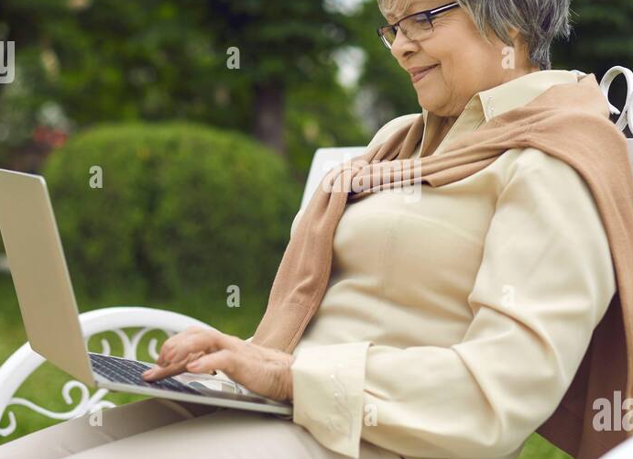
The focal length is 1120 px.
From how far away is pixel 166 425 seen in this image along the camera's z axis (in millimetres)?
1990

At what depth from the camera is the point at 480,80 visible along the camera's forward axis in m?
2.12

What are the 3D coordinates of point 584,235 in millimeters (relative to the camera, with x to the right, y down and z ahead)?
(427, 10, 1772)

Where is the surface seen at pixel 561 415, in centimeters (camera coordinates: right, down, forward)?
(45, 34, 205)

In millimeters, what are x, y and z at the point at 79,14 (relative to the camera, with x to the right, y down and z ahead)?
(-2771, -2520, 13290)

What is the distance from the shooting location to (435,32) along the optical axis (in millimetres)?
2071

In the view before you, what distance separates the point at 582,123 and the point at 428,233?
324mm

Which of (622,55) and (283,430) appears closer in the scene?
(283,430)

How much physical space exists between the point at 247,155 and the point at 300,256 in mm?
7733

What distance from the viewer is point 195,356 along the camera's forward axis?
182cm

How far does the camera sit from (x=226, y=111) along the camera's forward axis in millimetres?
13700

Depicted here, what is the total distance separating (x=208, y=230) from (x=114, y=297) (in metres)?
0.96

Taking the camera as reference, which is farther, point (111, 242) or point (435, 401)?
point (111, 242)

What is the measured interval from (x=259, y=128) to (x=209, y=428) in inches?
388

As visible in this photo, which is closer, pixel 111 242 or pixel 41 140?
pixel 111 242

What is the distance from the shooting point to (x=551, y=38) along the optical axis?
2.16 meters

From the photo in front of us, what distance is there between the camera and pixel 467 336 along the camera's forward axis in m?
1.78

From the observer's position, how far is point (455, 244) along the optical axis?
1.93 metres

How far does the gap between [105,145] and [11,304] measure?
6.64 ft

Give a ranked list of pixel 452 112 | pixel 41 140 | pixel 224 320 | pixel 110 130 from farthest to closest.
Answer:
pixel 41 140 > pixel 110 130 > pixel 224 320 > pixel 452 112

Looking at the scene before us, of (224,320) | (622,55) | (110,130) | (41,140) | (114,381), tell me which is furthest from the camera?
(41,140)

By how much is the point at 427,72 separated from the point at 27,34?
11.9 m

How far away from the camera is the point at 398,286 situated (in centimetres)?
197
